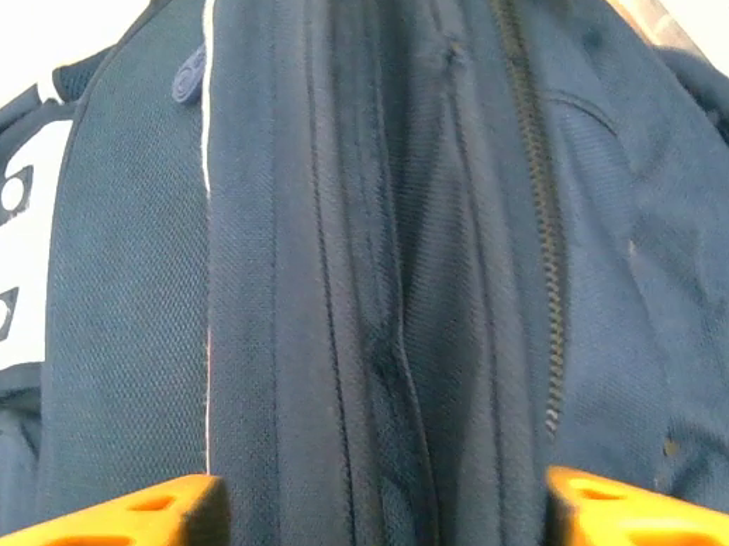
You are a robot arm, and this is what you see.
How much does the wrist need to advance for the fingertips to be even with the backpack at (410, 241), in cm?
1.4 cm
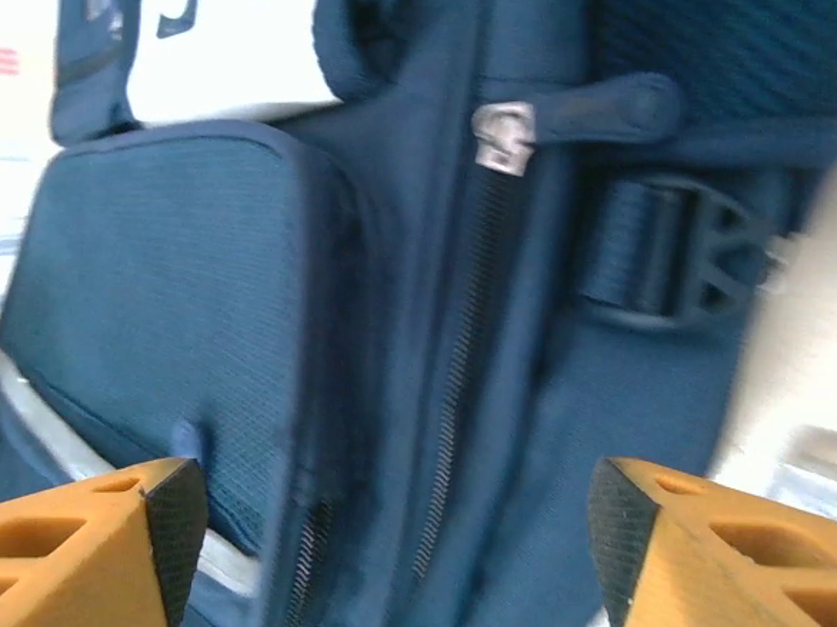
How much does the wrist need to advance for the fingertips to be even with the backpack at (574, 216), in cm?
4.8 cm
